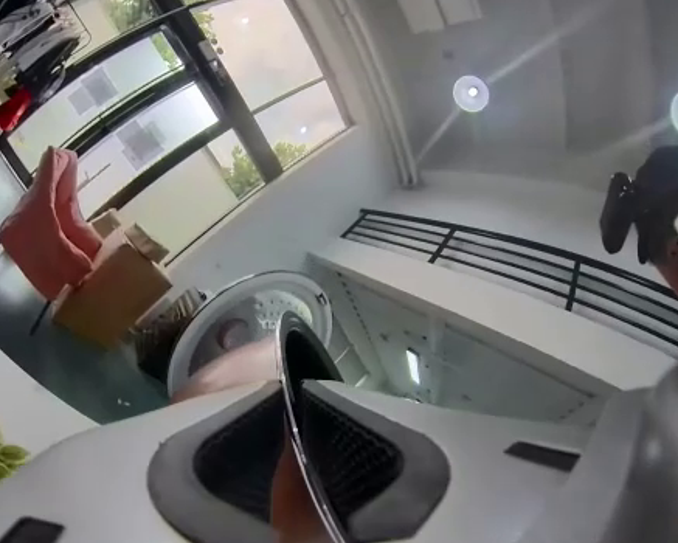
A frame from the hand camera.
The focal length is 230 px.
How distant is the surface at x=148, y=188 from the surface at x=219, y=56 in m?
1.9
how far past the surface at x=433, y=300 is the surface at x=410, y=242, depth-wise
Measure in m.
0.9
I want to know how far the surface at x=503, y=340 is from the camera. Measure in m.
1.9
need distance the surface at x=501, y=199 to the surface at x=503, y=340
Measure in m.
2.3
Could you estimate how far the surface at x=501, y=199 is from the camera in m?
3.2
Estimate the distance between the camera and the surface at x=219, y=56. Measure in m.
2.0
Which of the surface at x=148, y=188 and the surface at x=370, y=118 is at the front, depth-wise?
surface at x=148, y=188
